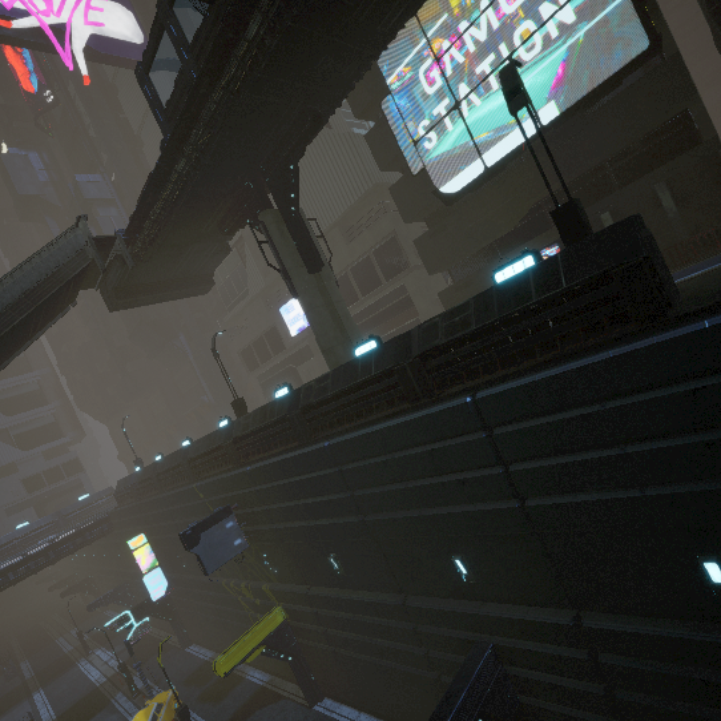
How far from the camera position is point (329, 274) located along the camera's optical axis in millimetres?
18623

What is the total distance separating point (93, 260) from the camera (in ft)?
69.9

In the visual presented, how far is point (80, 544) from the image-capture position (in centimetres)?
3660

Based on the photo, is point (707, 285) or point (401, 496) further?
point (401, 496)

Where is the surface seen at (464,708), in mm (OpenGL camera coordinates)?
(2685, -8903, -10543)

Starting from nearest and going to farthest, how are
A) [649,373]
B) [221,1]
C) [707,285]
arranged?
[649,373] < [707,285] < [221,1]

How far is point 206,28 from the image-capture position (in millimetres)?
13388

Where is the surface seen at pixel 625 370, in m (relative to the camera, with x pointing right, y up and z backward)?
(4.92, -0.19, -7.75)

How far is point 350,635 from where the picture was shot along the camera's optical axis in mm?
17132

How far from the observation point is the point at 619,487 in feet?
27.7

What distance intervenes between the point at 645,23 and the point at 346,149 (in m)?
18.3

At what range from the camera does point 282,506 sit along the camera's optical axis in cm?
1753

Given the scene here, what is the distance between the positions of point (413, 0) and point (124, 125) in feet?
171

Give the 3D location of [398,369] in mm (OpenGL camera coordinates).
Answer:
(1094, -255, -12036)

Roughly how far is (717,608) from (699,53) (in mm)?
58936

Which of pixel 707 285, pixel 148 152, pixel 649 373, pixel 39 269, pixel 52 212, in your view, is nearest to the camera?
pixel 649 373

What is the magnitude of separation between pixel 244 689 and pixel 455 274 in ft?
86.2

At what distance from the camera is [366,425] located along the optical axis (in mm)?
13409

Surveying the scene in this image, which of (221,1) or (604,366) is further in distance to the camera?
(221,1)

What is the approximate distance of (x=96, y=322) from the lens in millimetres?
59457

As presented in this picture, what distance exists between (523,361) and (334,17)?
11.3m

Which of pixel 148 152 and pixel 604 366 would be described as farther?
pixel 148 152

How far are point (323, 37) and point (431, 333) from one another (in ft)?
31.6
